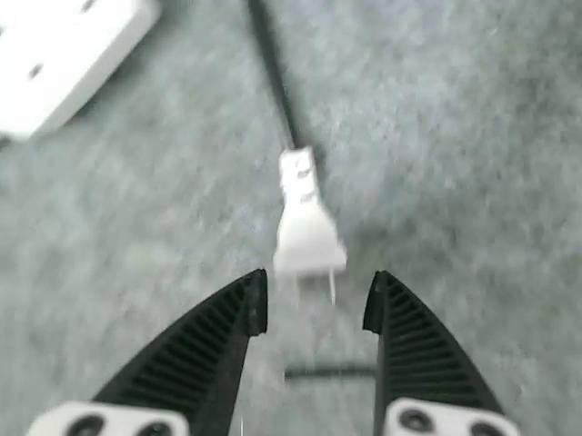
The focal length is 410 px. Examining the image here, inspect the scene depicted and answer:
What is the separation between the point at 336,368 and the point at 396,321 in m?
0.066

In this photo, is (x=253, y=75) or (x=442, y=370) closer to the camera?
(x=442, y=370)

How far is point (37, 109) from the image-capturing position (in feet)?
0.364

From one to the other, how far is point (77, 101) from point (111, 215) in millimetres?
38

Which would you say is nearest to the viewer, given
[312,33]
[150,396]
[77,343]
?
[150,396]

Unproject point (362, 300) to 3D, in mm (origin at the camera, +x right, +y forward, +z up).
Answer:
(23, 153, -31)

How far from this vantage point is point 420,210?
0.144 metres

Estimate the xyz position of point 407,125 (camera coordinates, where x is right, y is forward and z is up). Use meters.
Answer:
(0.036, 0.136, 0.031)

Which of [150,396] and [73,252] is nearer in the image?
[150,396]

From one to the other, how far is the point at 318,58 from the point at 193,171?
0.054 m

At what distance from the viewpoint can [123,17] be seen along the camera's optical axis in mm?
106

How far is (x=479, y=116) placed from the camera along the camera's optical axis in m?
0.136

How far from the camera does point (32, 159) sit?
13.1cm

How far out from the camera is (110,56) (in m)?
0.114

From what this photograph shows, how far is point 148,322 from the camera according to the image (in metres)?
0.150

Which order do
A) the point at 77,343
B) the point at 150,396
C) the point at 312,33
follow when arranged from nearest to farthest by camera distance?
the point at 150,396 → the point at 312,33 → the point at 77,343

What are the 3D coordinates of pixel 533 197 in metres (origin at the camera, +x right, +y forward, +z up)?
(0.082, 0.146, 0.007)

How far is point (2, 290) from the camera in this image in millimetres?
142

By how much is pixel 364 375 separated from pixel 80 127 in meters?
0.135

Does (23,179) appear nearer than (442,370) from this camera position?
No

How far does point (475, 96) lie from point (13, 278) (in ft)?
0.549

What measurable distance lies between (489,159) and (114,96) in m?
0.124

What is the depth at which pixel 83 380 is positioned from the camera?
154 mm
